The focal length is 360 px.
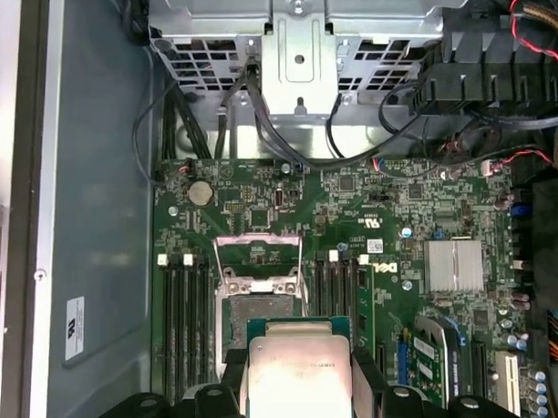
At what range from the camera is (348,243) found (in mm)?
302

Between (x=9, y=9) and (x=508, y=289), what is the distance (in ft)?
1.686

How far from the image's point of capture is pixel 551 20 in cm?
23.1

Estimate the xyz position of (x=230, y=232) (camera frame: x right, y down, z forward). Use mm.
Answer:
(-41, 20, 302)

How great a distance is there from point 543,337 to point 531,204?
4.14 inches

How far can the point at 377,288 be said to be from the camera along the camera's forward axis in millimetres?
298

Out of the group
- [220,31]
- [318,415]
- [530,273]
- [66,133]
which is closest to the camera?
[318,415]

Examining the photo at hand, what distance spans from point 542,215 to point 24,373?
333 millimetres

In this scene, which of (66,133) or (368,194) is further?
(368,194)

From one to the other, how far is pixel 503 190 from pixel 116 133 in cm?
30.9

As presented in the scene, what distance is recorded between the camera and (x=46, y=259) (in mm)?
151

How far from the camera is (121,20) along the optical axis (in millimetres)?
245

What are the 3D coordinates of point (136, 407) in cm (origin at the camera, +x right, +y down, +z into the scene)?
(-3.9, 5.5, 9.8)

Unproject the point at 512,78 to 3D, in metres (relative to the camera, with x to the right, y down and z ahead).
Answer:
(0.155, -0.086, 0.239)

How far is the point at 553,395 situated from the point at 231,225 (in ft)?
0.972

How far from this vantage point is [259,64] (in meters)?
0.251

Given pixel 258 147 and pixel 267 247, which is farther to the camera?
pixel 258 147

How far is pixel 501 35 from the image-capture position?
236 millimetres

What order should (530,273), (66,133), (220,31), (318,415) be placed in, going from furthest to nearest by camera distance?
(530,273)
(220,31)
(66,133)
(318,415)

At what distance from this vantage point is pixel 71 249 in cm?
18.4

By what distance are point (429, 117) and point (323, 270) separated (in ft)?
0.511

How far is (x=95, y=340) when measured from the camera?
0.207 meters
